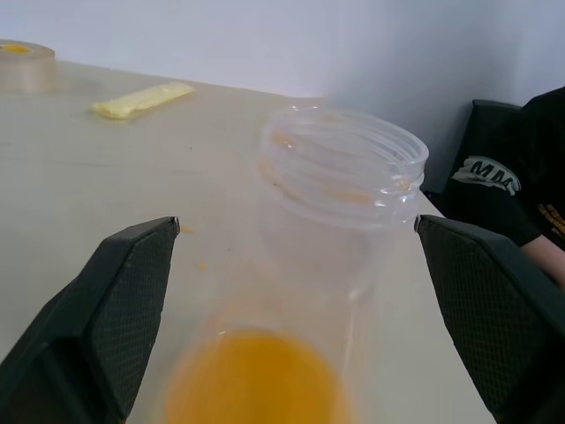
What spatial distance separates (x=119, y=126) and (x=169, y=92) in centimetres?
12.8

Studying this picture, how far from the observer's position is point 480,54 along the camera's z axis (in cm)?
83.0

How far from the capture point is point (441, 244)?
8.8 cm

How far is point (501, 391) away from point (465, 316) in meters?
0.016

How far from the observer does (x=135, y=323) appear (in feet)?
0.234

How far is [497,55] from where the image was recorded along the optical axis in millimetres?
840

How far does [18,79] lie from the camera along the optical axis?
1.562ft

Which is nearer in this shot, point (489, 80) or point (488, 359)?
point (488, 359)

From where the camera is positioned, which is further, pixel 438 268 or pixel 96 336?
pixel 438 268

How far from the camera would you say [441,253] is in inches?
3.47

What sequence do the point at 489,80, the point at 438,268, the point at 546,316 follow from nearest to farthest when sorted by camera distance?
the point at 546,316 < the point at 438,268 < the point at 489,80

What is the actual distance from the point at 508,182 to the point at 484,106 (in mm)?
198

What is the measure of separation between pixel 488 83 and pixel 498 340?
3.302 ft

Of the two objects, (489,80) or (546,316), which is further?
(489,80)

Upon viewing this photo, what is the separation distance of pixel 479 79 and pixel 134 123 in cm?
82.5

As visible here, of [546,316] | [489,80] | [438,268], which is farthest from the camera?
[489,80]

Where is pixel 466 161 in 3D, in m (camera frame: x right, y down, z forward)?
(0.469, -0.125, 0.861)

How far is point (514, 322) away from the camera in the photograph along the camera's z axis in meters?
0.062

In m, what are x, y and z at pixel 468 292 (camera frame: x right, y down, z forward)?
(0.042, 0.018, 0.076)

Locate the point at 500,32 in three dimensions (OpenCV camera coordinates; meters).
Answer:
(0.525, -0.423, 0.814)

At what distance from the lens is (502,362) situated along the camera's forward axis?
66 millimetres

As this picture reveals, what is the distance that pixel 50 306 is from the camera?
60 millimetres
